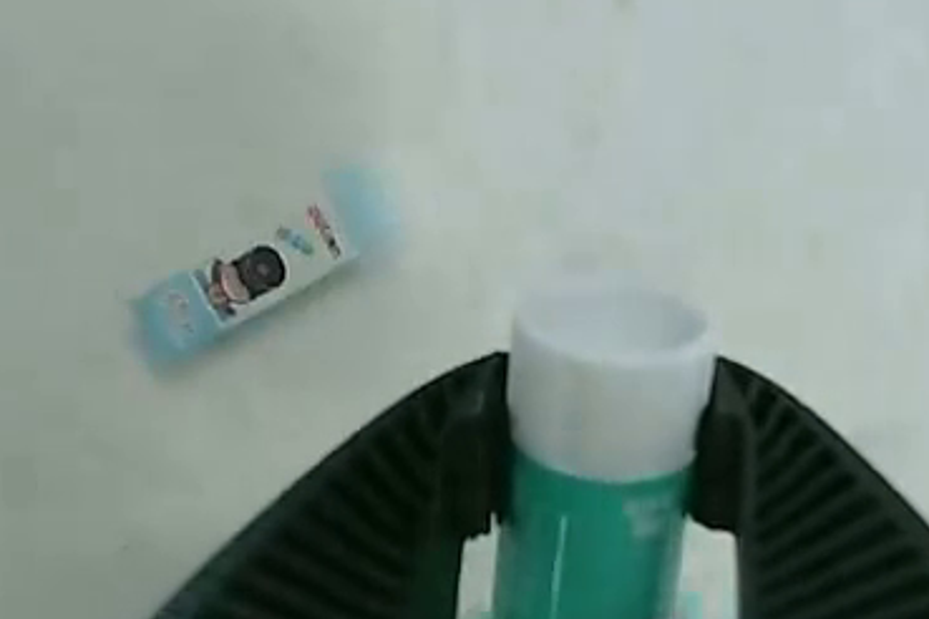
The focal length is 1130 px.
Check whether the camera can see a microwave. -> No
Quick check: width of the white cap in cm? -> 2.1 cm
